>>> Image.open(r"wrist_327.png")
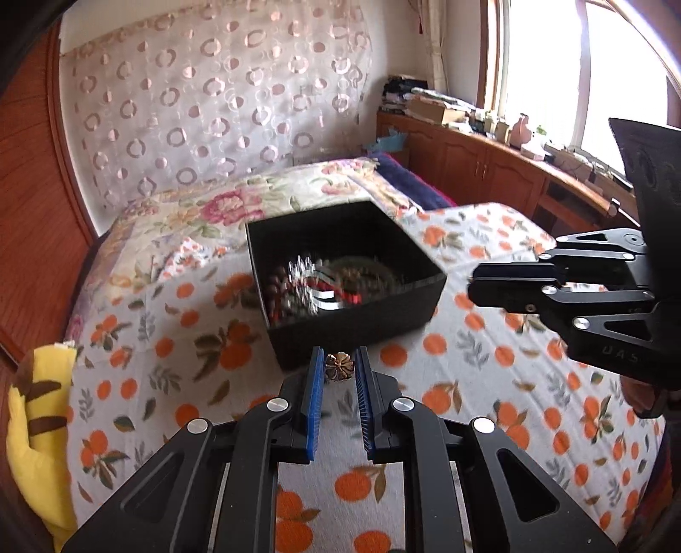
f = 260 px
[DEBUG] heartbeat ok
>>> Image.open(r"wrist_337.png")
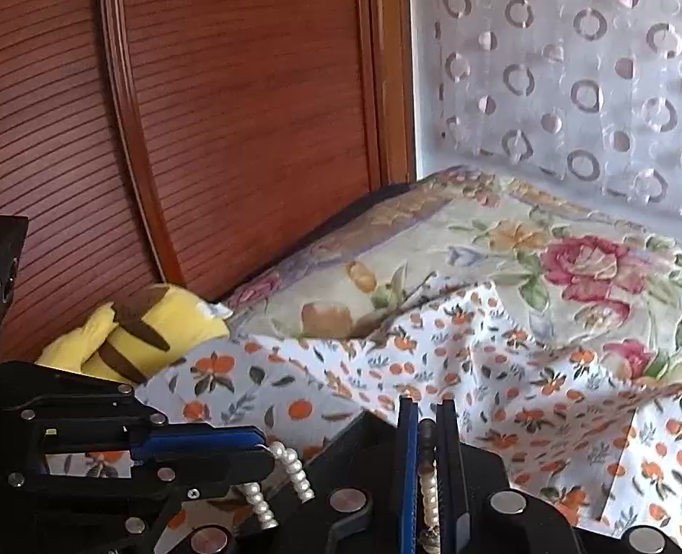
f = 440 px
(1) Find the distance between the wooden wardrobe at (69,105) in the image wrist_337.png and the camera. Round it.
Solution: about 27 inches
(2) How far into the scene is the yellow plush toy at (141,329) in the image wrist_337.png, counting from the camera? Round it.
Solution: about 24 inches
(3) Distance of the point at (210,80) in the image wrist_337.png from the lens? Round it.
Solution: about 34 inches
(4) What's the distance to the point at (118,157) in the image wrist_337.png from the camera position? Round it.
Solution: about 31 inches
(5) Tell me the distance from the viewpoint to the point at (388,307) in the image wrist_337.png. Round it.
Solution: about 35 inches
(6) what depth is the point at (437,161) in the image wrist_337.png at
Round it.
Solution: about 90 inches
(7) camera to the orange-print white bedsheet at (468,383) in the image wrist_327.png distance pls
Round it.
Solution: about 7 inches
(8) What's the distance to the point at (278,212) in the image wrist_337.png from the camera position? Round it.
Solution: about 44 inches
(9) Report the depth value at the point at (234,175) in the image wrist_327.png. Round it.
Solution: about 70 inches
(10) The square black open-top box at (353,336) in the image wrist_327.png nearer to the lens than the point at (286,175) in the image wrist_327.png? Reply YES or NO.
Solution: YES
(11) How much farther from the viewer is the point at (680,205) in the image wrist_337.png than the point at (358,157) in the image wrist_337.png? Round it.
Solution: about 8 inches
